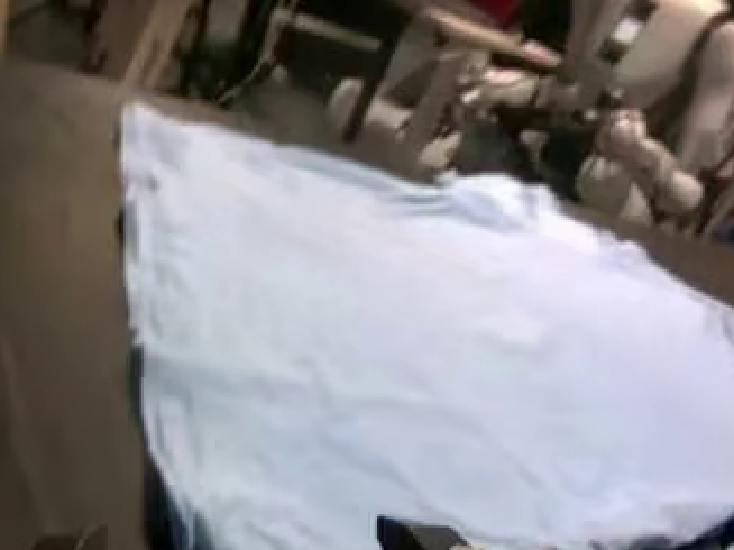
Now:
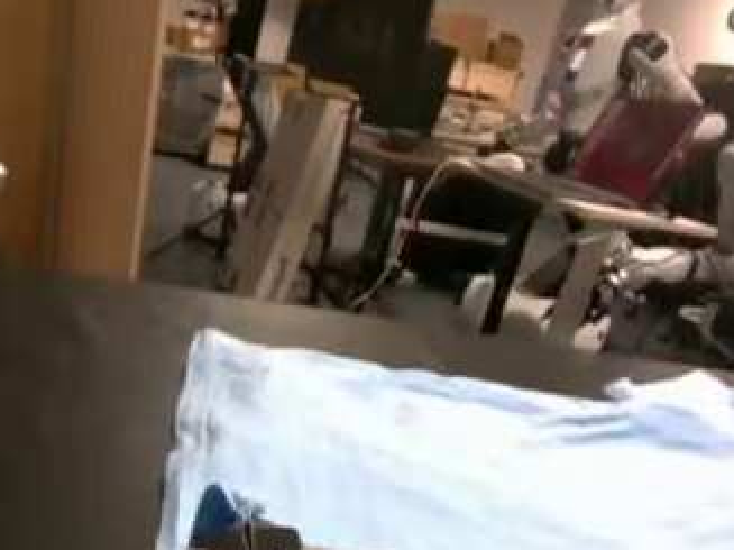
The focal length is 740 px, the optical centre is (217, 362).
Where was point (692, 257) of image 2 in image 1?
[537, 83]
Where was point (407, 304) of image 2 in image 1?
[276, 102]
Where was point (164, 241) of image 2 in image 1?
[27, 8]
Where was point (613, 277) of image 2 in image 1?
[466, 95]
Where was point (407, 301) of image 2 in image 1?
[276, 100]
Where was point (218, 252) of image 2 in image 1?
[86, 26]
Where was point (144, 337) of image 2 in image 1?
[22, 116]
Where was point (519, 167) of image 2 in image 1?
out of view
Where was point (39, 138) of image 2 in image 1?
out of view
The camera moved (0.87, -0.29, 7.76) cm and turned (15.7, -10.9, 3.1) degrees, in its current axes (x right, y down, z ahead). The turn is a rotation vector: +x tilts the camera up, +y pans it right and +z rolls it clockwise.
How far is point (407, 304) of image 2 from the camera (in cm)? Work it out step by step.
Same point in image 1: (276, 102)
Lens distortion: small
With the camera's turn undone = (276, 102) rotated by (-15.7, 10.9, -3.1) degrees = (406, 304)
Parallax in x = 406 − 407 = -1 px, too small to triangulate
Estimated depth ≈ 355.3 cm
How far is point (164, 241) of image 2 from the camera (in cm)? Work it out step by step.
Same point in image 1: (27, 8)
Lens distortion: small
With the camera's turn undone = (27, 8) rotated by (-15.7, 10.9, -3.1) degrees = (170, 246)
Parallax in x = 170 − 164 = 6 px, too small to triangulate
Estimated depth ≈ 375.5 cm
